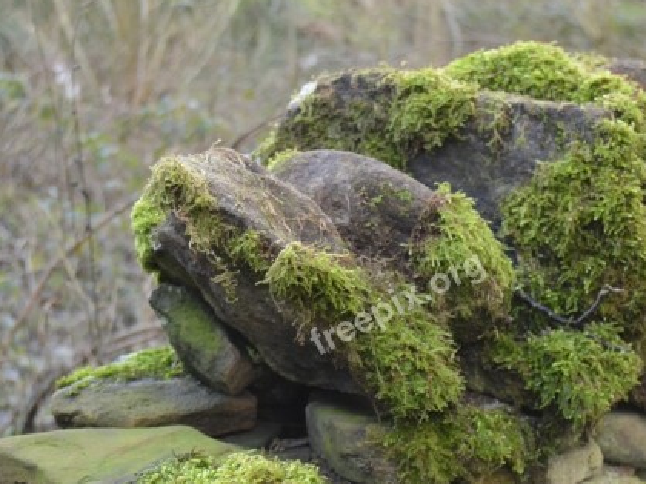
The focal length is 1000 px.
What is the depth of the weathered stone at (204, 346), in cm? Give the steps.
Endpoints: (152, 291), (248, 389)
Actual span ≈ 36.3 cm
Span in the image = √((248 − 152)² + (389 − 291)²) = 137 px
Distance from the camera = focal length × actual span ÷ span in the image = 1000 × 36.3 ÷ 137 = 265.0 cm
